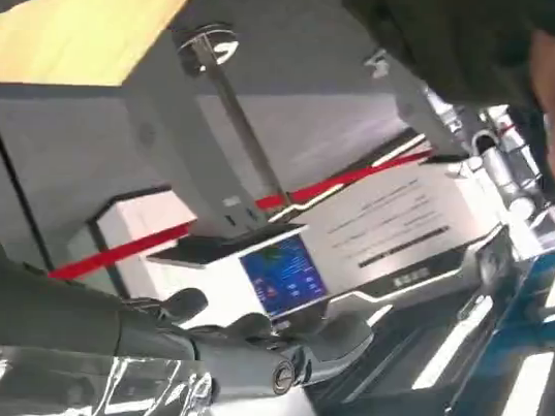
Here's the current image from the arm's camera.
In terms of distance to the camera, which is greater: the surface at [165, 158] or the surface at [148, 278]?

The surface at [148, 278]

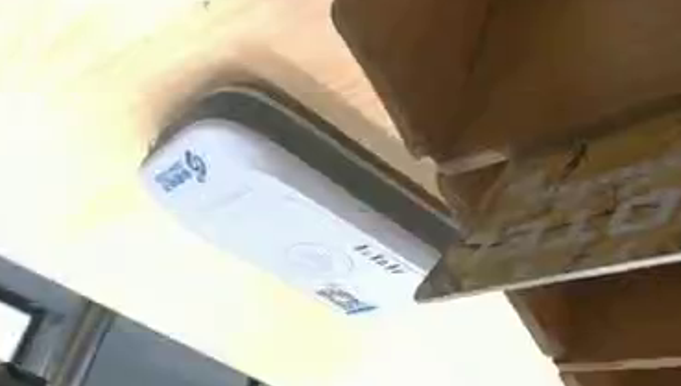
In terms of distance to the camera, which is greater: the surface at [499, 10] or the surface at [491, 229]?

The surface at [499, 10]

